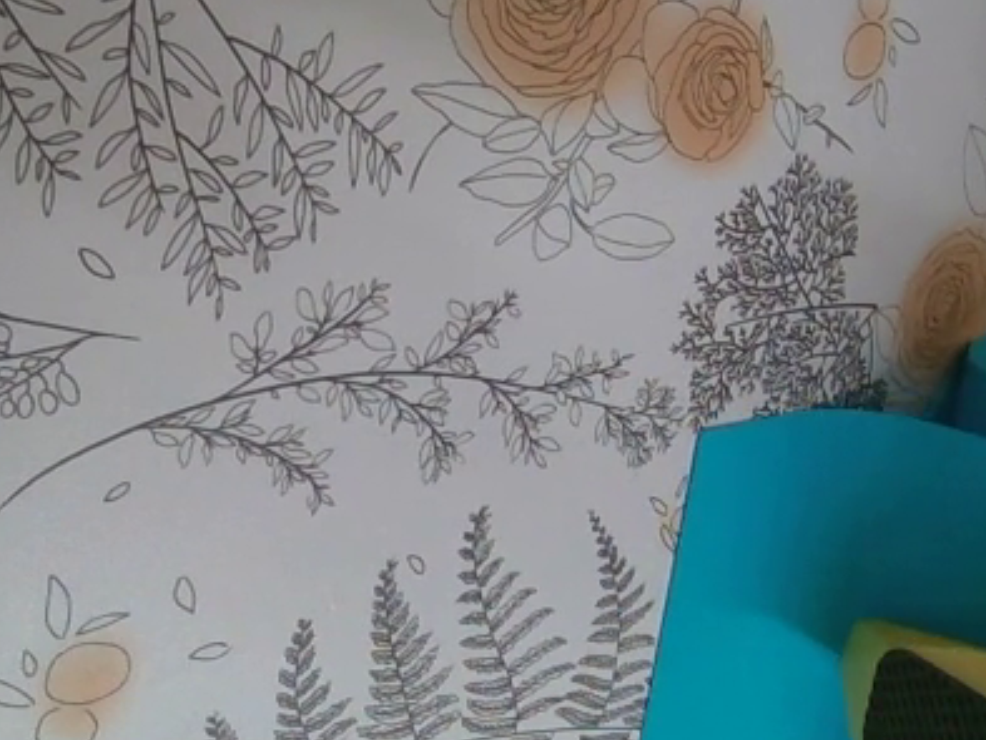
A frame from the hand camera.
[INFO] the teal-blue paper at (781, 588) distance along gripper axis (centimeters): 11
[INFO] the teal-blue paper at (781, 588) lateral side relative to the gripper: right
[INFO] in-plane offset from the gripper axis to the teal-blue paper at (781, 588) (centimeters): right 9 / down 8
